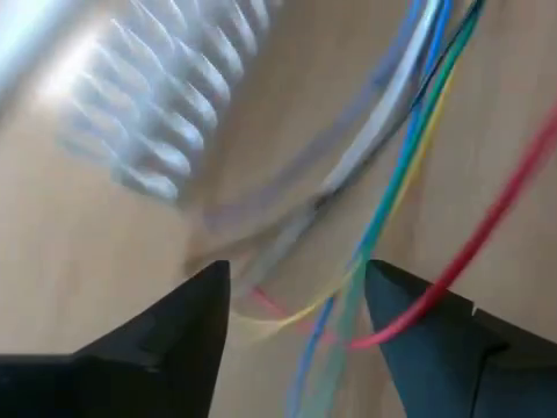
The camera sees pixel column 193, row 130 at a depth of 8 inches.
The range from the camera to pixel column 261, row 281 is 7 inches.
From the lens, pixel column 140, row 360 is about 2 inches away.
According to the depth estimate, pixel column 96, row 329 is 8 inches from the camera.
